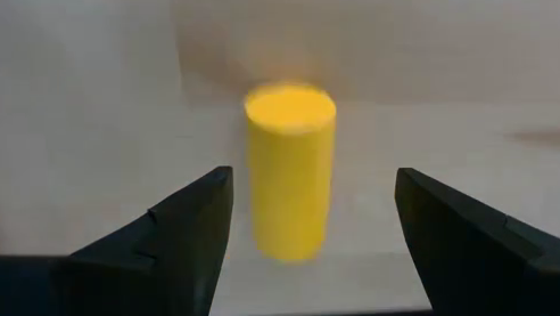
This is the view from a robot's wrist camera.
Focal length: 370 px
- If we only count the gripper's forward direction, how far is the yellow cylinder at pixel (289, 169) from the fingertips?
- Approx. 0.4 inches
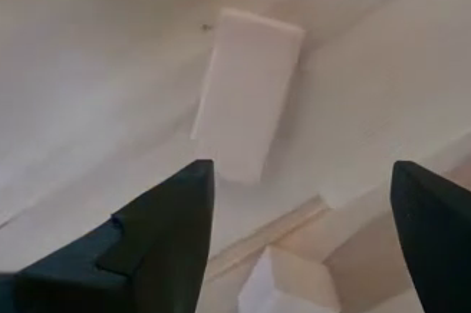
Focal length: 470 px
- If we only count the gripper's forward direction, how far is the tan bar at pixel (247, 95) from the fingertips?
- Approx. 2.7 inches
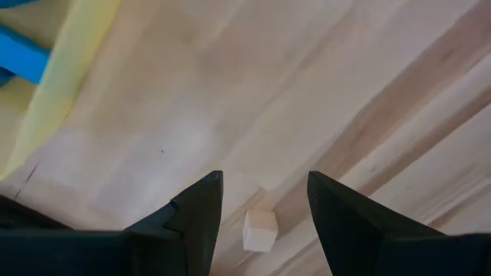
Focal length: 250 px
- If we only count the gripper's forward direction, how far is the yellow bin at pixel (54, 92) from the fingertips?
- Approx. 2.3 inches
